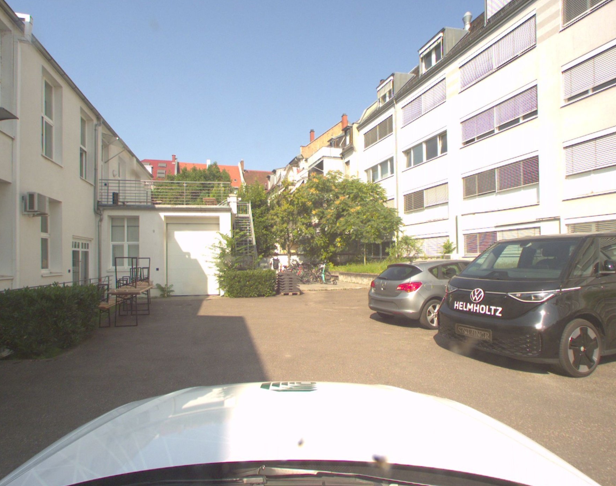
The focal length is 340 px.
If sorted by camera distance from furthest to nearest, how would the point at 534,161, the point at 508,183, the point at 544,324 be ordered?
the point at 508,183 > the point at 534,161 > the point at 544,324

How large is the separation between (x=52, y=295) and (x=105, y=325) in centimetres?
265

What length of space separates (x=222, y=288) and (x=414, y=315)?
10004 millimetres

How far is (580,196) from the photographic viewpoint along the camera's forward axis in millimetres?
14010

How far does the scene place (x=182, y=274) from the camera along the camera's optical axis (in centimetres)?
1550

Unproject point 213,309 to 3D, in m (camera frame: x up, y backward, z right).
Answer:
(-1.99, -10.09, -2.91)

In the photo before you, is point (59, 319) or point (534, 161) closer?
point (59, 319)

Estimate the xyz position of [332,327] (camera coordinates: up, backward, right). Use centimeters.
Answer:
(-184, -750, 51)

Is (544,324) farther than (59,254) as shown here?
No

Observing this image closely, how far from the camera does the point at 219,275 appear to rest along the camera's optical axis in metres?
15.9

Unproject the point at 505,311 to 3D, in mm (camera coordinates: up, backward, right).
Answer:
(-931, -4823, 2669)

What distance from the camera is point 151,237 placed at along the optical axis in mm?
14640

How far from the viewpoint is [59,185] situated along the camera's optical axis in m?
10.9

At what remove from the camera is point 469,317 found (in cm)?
519

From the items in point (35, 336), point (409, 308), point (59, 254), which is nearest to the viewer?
point (35, 336)

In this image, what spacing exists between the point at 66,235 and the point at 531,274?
13.2m

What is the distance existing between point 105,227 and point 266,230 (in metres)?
14.3

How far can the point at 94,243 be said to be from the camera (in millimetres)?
13817

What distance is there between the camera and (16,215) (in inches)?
327

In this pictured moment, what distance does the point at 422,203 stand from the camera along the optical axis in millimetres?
22683

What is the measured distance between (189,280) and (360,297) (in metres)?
7.89

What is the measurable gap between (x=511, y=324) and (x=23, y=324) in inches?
275

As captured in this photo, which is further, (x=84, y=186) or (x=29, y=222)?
(x=84, y=186)
